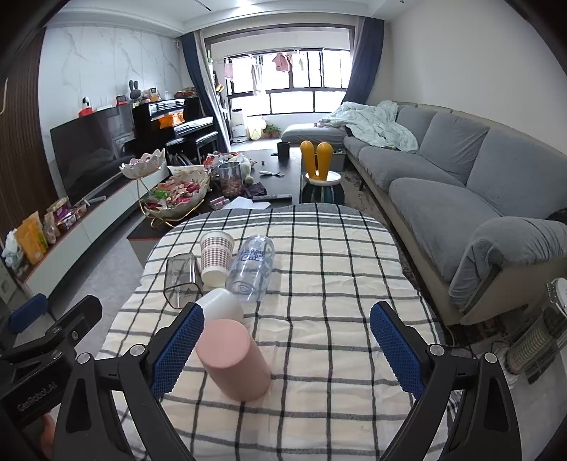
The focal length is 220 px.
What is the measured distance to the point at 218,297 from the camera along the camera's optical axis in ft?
0.99

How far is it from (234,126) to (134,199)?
3.37 meters

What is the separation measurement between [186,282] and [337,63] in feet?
16.36

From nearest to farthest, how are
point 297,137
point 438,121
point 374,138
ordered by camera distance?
point 438,121, point 374,138, point 297,137

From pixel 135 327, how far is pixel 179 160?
2.37 m

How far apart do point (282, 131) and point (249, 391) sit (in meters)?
4.93

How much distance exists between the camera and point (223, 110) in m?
3.66

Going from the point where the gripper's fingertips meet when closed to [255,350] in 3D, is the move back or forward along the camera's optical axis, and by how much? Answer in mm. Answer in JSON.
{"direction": "forward", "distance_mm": 74}

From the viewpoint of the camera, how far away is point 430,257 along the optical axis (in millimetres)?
697

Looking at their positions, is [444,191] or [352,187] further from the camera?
[352,187]

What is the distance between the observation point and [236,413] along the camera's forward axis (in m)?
0.21

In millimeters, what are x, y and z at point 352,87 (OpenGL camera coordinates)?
(981, 2339, -2545)

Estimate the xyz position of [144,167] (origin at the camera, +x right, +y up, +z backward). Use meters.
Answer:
(-0.506, 0.274, -0.624)

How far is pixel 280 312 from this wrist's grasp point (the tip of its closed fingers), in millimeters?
233

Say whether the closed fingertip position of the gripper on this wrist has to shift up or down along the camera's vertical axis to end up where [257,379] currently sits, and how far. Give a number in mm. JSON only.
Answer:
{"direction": "down", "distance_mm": 116}

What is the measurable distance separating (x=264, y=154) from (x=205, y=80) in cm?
241.1

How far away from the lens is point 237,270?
34.5 centimetres

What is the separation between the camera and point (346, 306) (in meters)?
0.35

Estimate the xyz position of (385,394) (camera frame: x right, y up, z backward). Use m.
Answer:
(0.131, -0.200, -0.218)

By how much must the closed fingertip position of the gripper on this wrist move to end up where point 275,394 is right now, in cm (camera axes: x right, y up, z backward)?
(-1.5, -15.9, -10.7)

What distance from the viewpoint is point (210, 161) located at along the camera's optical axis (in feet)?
3.93

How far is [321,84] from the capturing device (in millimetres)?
3675

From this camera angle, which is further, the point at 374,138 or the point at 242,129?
the point at 242,129

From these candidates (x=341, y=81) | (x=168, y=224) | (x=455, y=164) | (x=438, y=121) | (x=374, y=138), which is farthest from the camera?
(x=341, y=81)

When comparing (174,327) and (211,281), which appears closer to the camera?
(174,327)

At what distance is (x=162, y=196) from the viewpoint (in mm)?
749

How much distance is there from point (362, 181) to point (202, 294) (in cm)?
186.5
